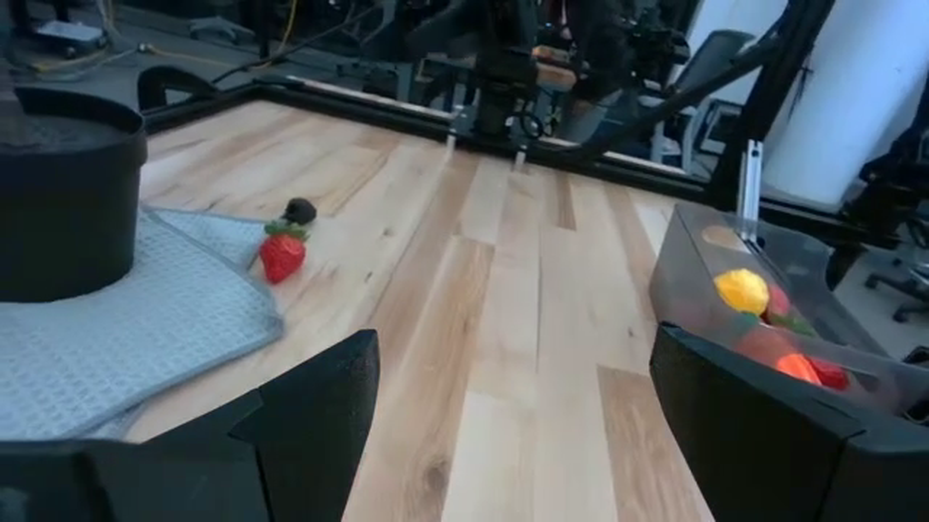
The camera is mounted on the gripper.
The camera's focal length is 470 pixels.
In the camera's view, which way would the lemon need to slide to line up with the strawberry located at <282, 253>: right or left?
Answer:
left
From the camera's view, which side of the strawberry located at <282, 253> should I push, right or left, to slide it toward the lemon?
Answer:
left
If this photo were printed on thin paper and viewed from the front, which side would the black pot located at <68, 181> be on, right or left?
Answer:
left
